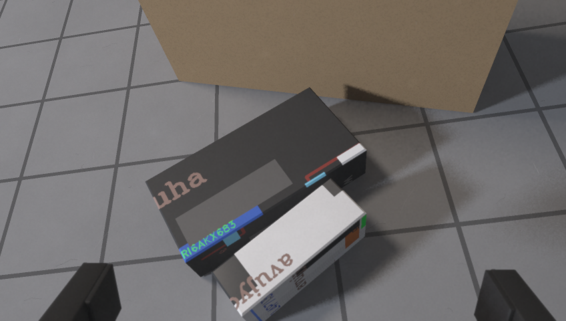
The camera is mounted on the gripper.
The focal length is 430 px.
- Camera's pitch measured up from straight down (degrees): 32
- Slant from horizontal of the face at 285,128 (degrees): 0
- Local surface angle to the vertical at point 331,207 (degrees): 90
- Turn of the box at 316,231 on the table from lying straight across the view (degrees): 38
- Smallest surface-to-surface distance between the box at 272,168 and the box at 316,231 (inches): 0.2
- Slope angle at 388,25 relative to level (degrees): 90
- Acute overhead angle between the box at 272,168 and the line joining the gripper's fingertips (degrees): 33
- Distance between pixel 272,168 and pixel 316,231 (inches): 1.5
